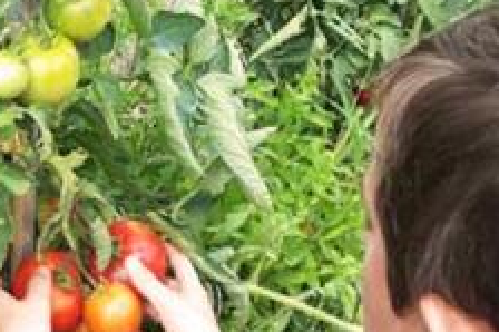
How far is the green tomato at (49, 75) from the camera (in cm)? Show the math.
Endpoints: (54, 35), (54, 106)
True span ≈ 7.3 cm
Span in the image = 106 - 35 = 71 px
Focal length ≈ 1400 px
Distance from the camera = focal length * true span / span in the image = 1400 * 7.3 / 71 = 143.9 cm
